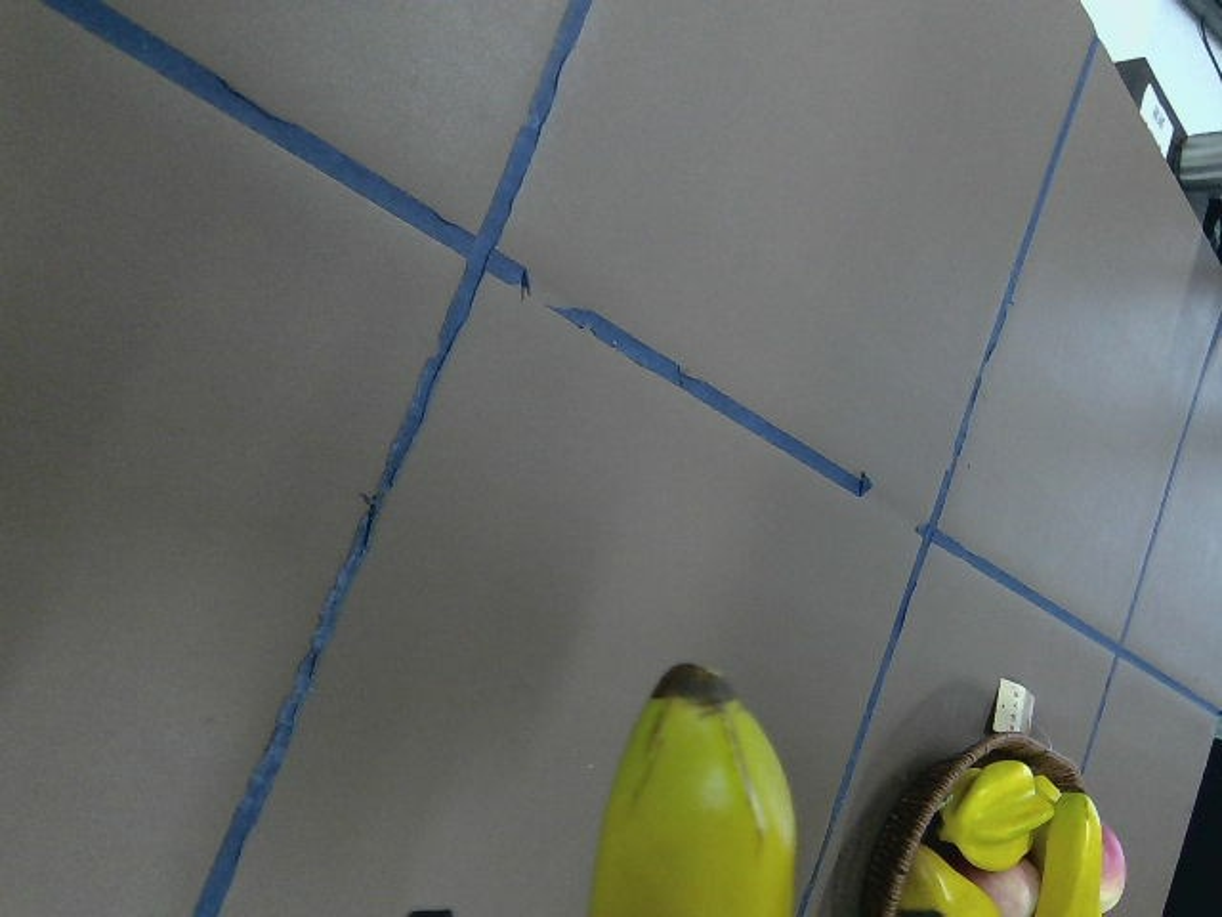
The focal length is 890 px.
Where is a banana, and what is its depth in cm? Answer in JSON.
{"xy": [697, 841], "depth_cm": 14.4}
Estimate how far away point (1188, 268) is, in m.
0.841
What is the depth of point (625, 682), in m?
0.453
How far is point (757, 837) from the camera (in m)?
0.146
